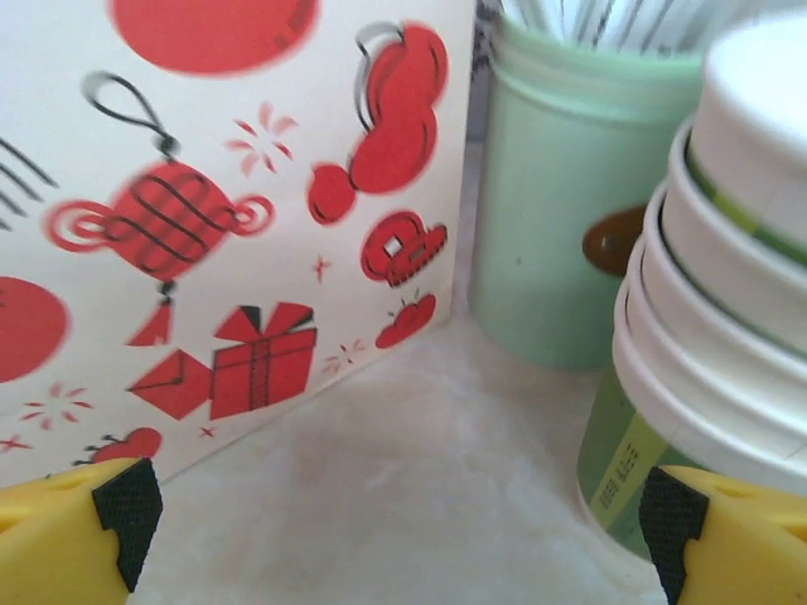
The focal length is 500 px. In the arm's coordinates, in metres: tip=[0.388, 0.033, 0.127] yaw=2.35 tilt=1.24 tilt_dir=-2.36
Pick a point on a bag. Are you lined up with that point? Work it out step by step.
Bag: pixel (214, 216)
Going straight down, the gripper lands: below the picture
Error right in the picture ≈ -0.061 m
Error up in the picture ≈ 0.092 m
Picture right, in the arm's axes = (cos(yaw), sin(yaw)) = (cos(2.35), sin(2.35)) = (-0.703, 0.711)
Picture up, in the arm's axes = (-sin(yaw), cos(yaw)) = (-0.711, -0.703)
Move = error right * picture right + error up * picture up = -0.061 * (-0.703, 0.711) + 0.092 * (-0.711, -0.703) = (-0.023, -0.108) m
Target = tip + move = (0.388, 0.033) + (-0.023, -0.108) = (0.365, -0.075) m
Distance to move = sqrt((-0.023)^2 + (-0.108)^2) = 0.110 m
Lined up (within 0.02 m)? 0.110 >= 0.02, so no
